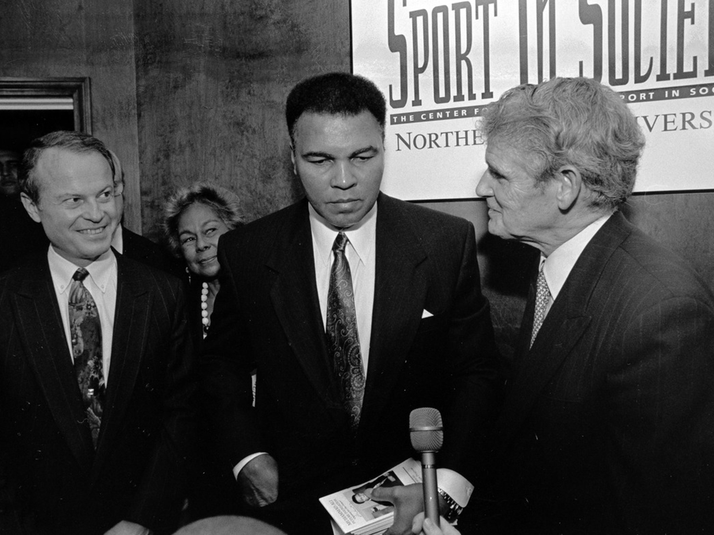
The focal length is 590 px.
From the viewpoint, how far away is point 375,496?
1.83 meters

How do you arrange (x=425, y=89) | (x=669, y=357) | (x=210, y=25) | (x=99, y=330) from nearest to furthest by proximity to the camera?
(x=669, y=357) → (x=99, y=330) → (x=425, y=89) → (x=210, y=25)

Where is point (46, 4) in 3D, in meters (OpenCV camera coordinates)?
(-1.60, -1.36, 3.05)

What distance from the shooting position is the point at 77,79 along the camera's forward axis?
10.3ft

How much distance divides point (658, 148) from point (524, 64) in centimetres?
62

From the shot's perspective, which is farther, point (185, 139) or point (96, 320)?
point (185, 139)

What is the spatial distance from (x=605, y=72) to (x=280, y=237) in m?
1.38

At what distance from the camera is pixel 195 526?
185cm

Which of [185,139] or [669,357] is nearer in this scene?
[669,357]

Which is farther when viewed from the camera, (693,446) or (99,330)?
(99,330)

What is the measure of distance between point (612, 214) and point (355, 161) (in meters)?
0.85

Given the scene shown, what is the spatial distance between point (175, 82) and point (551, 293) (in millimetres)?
2434

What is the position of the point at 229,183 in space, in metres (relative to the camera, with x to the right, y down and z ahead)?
(-0.70, -0.46, 3.22)

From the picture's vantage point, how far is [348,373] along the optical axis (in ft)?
6.90

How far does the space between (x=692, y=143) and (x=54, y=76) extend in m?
3.02

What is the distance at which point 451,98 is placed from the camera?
2526 mm

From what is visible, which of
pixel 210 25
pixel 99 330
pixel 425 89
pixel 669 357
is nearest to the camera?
pixel 669 357

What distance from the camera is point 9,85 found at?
2.99 meters

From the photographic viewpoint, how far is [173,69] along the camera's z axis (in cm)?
327

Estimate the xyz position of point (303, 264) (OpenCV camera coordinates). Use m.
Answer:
(-0.19, -0.01, 2.13)

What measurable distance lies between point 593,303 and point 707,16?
1.20 meters

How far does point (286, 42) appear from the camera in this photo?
9.86ft

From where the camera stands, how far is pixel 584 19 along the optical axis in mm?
2235
